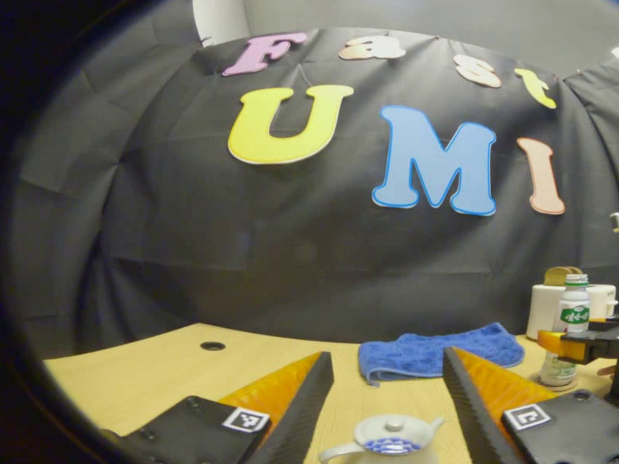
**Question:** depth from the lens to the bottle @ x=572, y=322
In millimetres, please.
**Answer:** Somewhere near 179 millimetres.

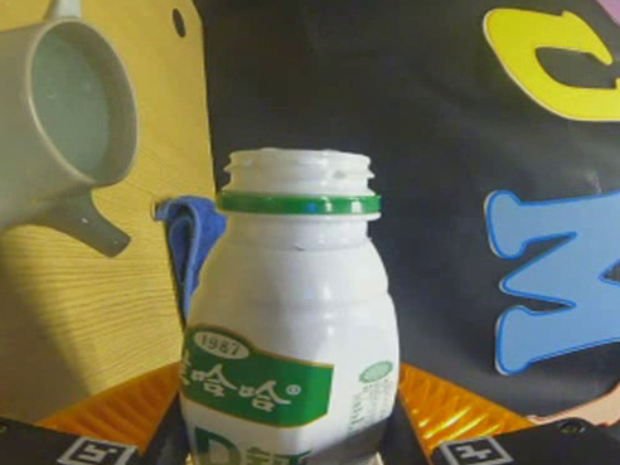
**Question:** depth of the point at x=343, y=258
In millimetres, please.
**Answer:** Somewhere near 91 millimetres.

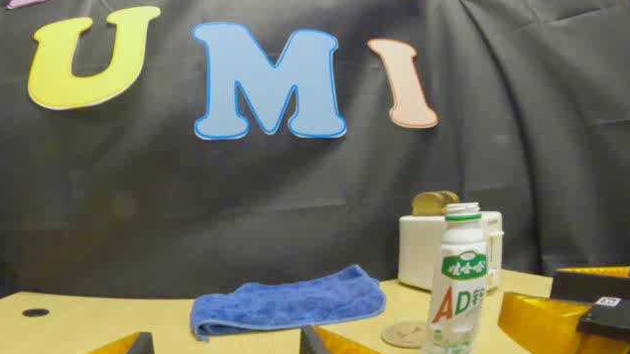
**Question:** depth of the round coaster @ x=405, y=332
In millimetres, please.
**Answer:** Somewhere near 391 millimetres.

